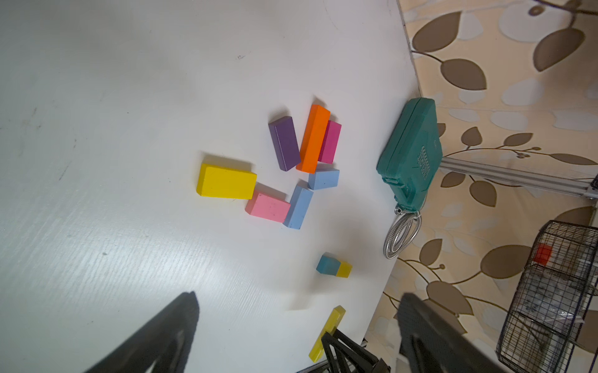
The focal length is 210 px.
Q: What's the lateral misalignment of the small yellow block located at (223,183) relative to the jaws, in centimeters?
A: 8.0 to the left
Q: What's the lateral misalignment of the pink block located at (333,130) relative to the jaws, in centimeters?
A: 5.3 to the right
Q: What's the lateral misalignment of the orange bar located at (318,118) relative to the jaws, in centimeters?
A: 2.8 to the right
Q: What's the lateral misalignment of the teal block located at (329,266) relative to the jaws, in centimeters?
A: 6.1 to the right
Q: Looking down the gripper's axis, how far ahead of the tips is the orange bar located at (318,118), in centimeters? Just the number.
A: 23.6
